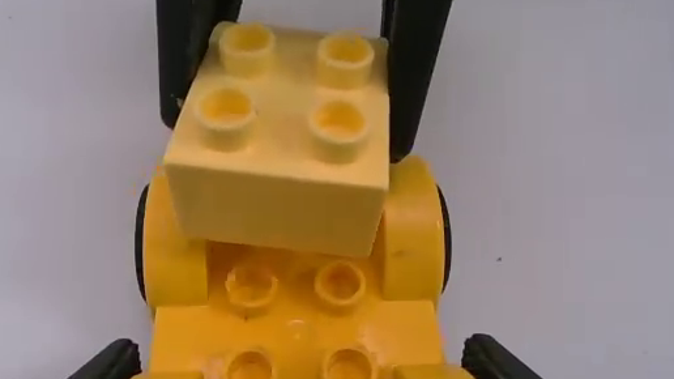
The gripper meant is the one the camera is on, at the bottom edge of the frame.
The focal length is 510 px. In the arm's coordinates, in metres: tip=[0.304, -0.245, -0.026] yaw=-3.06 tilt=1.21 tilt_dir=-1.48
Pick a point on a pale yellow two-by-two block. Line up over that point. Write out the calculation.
Pale yellow two-by-two block: pixel (278, 133)
Where the gripper would land: (306, 366)
Error right in the picture ~ -0.003 m
Error up in the picture ~ 0.019 m
Picture right, in the arm's axes = (cos(yaw), sin(yaw)) = (cos(-3.06), sin(-3.06)) = (-0.997, -0.082)
Picture up, in the arm's axes = (-sin(yaw), cos(yaw)) = (0.082, -0.997)
Move = error right * picture right + error up * picture up = -0.003 * (-0.997, -0.082) + 0.019 * (0.082, -0.997) = (0.005, -0.019) m
Target = tip + move = (0.304, -0.245) + (0.005, -0.019) = (0.309, -0.264) m
Distance to move = sqrt(0.005**2 + (-0.019)**2) = 0.01965 m
Lined up to begin with (within 0.02 m)? 0.01965 < 0.02, so yes
